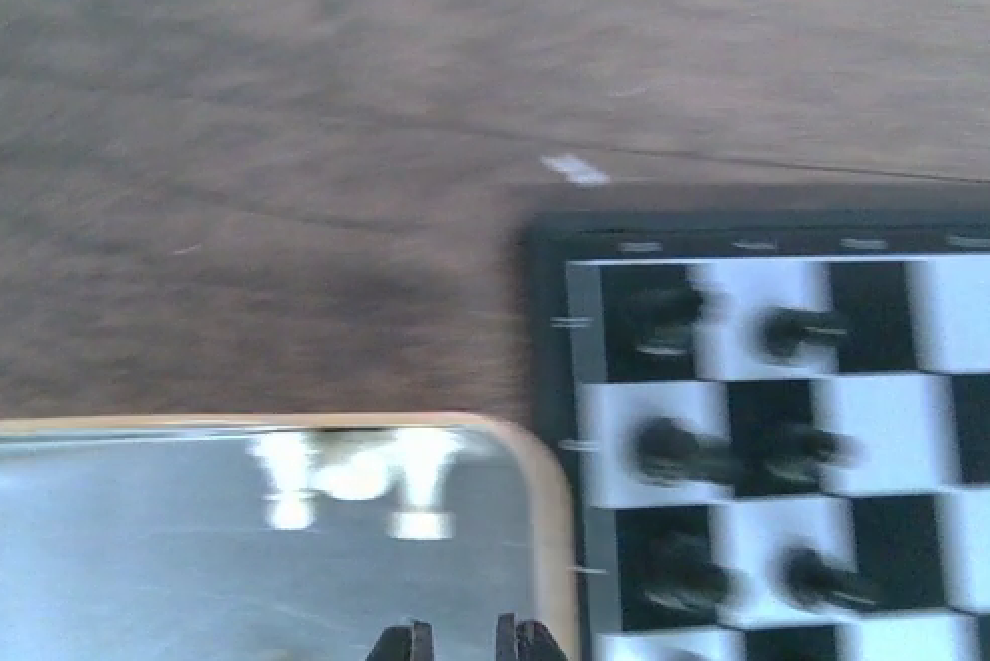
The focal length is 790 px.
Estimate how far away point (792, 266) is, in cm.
21.2
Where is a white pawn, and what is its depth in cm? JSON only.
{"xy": [424, 447], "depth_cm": 19.6}
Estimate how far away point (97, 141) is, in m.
0.216
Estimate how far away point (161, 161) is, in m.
0.217
